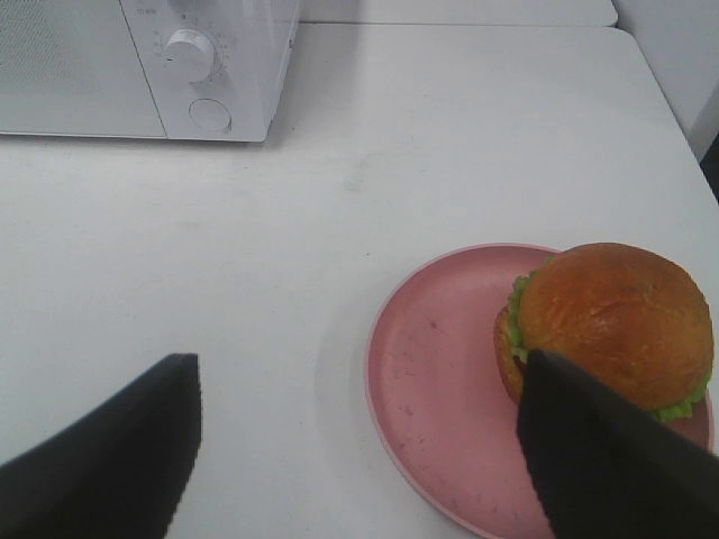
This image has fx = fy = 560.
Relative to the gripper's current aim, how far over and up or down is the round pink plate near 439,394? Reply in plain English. Shift 5.7 centimeters to the right and 15.0 centimeters down.
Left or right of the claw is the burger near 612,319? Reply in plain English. right
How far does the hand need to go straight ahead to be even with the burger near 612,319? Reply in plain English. The burger near 612,319: 14.5 centimeters.
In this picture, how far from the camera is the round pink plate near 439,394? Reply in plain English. 36.9 centimeters.
